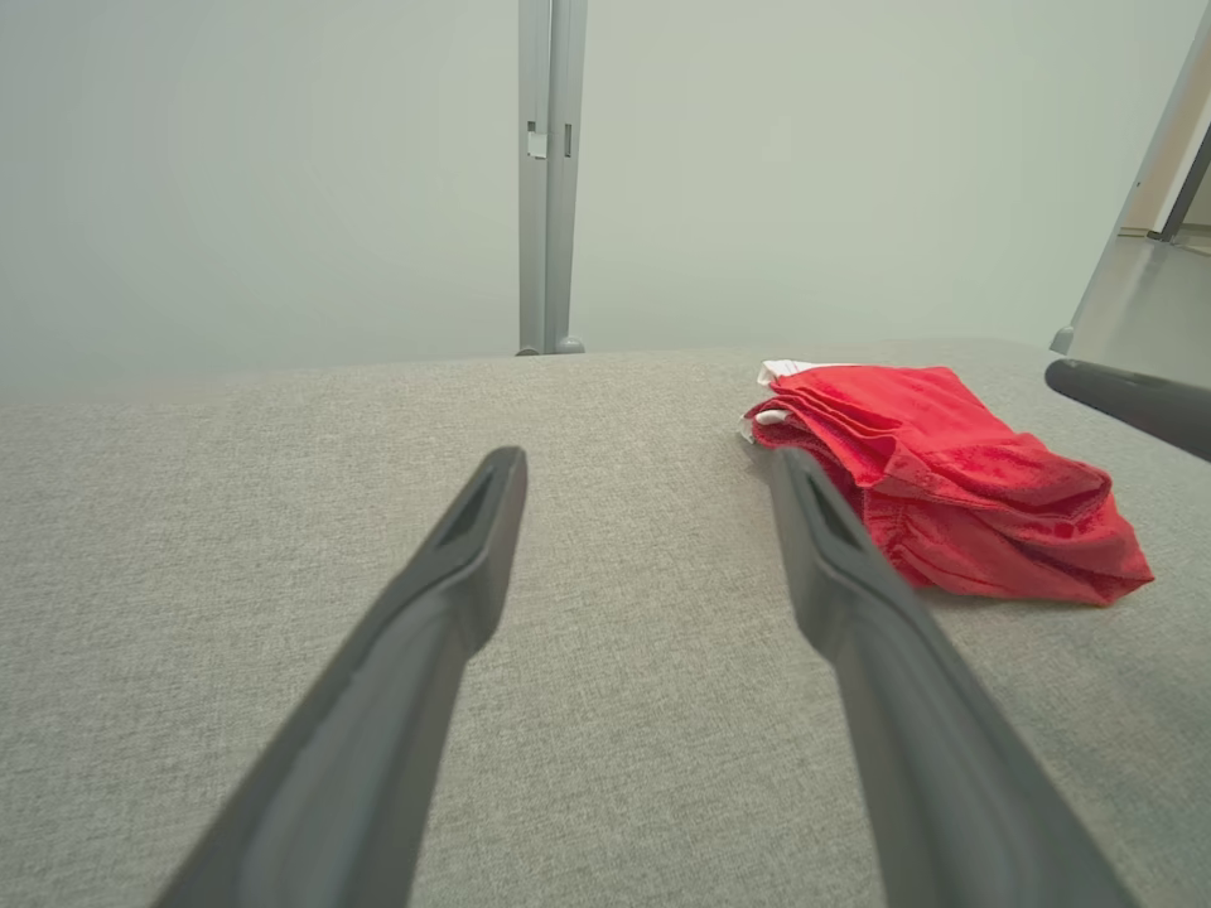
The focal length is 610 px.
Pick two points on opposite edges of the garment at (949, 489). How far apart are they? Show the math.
Real size ≈ 18.9 cm
Edges: (779, 376), (1115, 599)
Apparent size = sqrt((1115 - 779)^2 + (599 - 376)^2) = 403 px
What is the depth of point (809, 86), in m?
0.756
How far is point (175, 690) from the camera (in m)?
0.202
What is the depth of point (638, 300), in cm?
83.2
